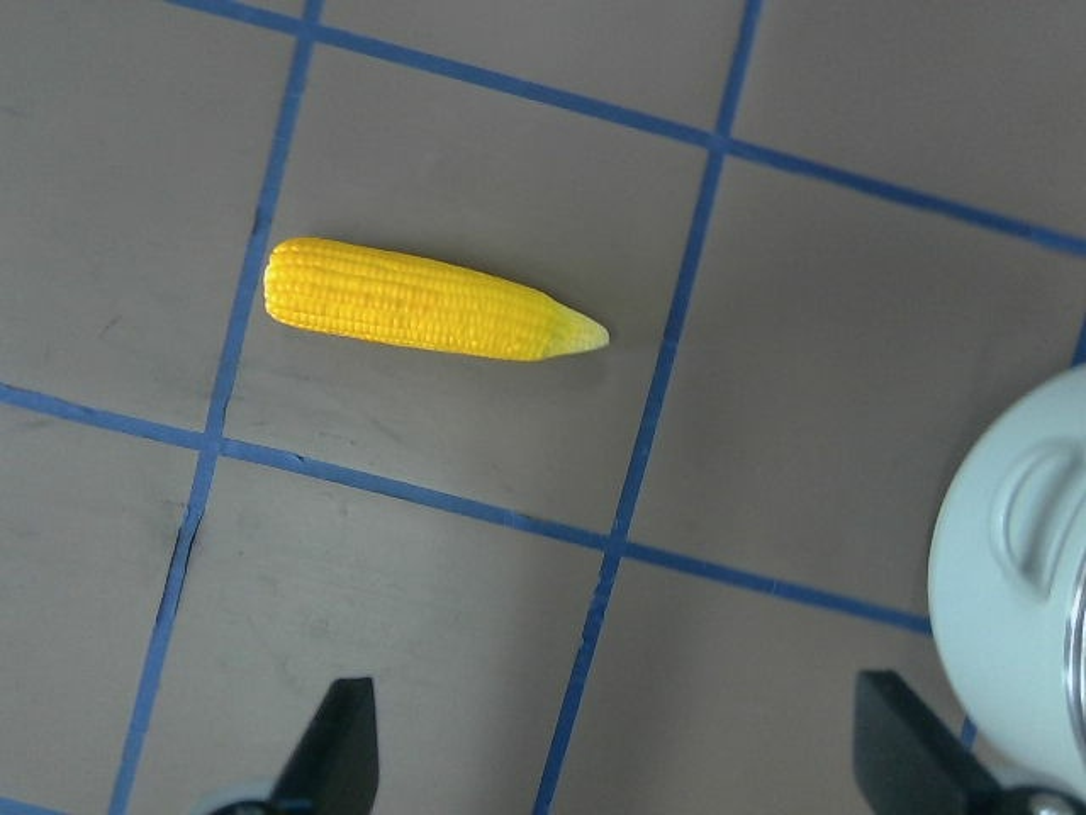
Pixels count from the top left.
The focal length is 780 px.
object width the corn seen at column 330, row 287	4.5 cm.
the corn seen at column 330, row 287 len	18.3 cm.
